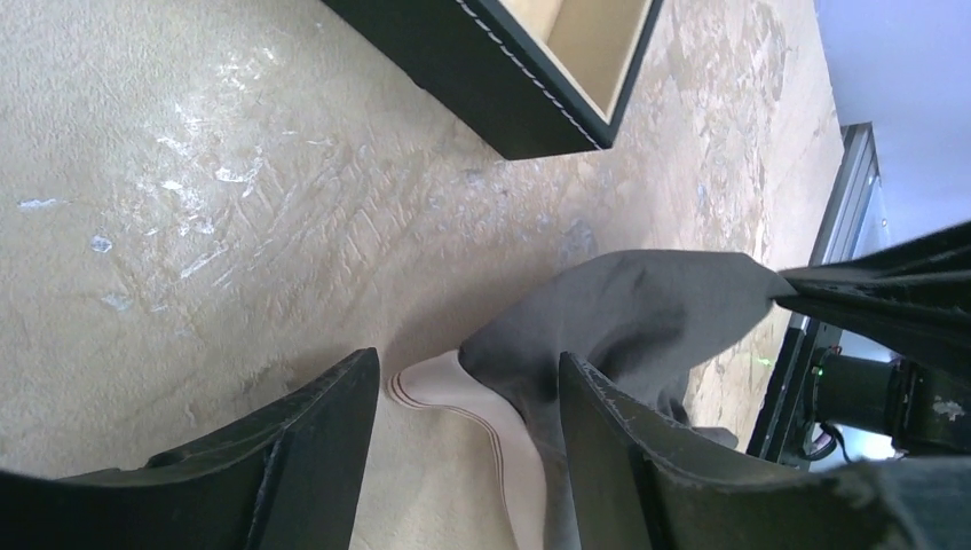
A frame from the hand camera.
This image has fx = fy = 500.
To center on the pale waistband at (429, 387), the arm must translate left.
